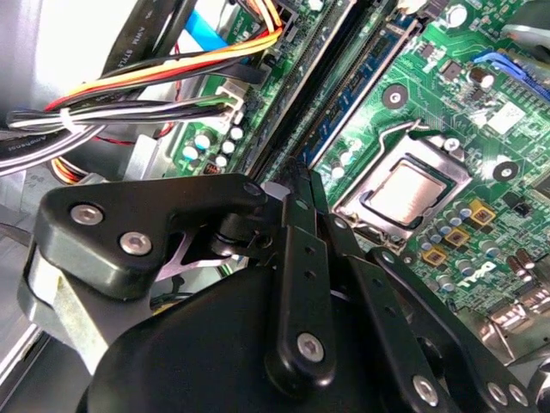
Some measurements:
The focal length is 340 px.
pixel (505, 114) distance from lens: 16.1 cm.
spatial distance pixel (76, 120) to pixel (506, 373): 15.4 cm.
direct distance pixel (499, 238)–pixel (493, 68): 10.5 cm.
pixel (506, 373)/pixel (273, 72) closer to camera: Pixel (506, 373).
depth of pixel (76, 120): 11.9 cm.
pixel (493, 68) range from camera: 14.9 cm.
